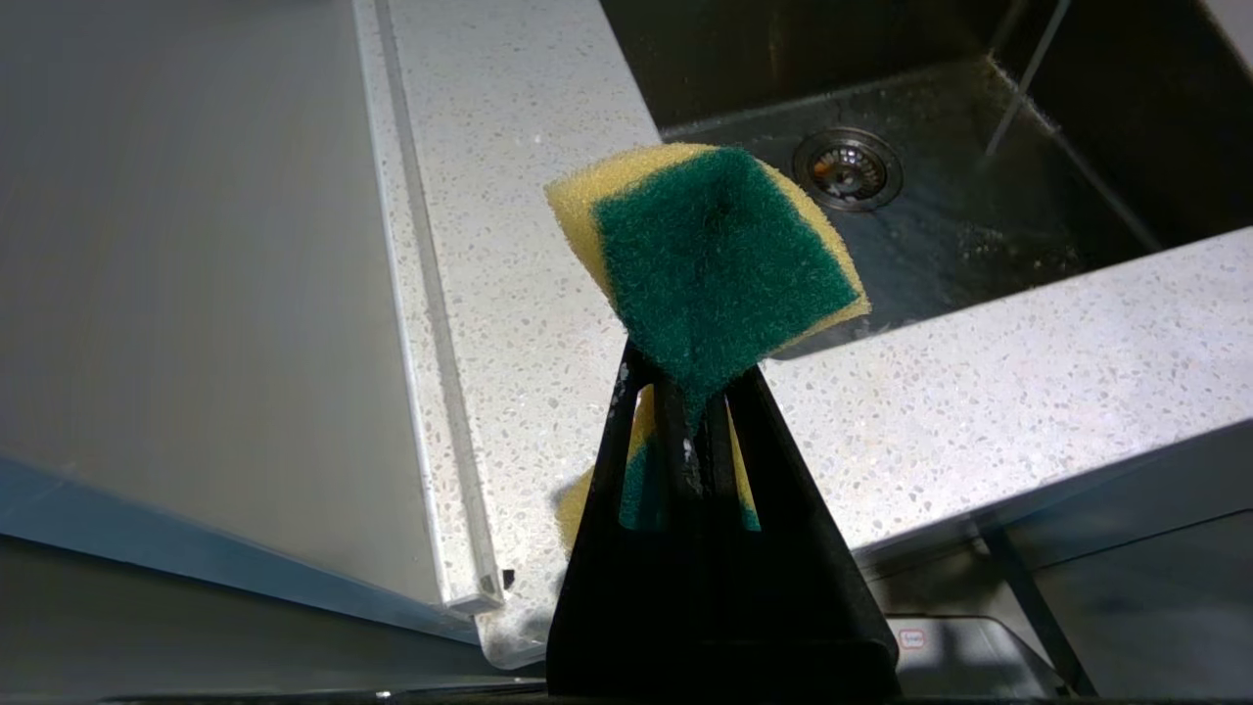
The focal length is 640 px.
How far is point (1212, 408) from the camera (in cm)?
27.7
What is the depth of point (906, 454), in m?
0.271
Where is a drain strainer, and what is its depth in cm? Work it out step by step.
Location: (846, 164)
Endpoints: (793, 169), (901, 169)
Size in the image = 901 - 793 = 108 px
Real size ~ 11.9 cm
Depth = focal length * real size / size in the image = 640 * 11.9 / 108 = 70.5 cm
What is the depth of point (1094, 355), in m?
0.289
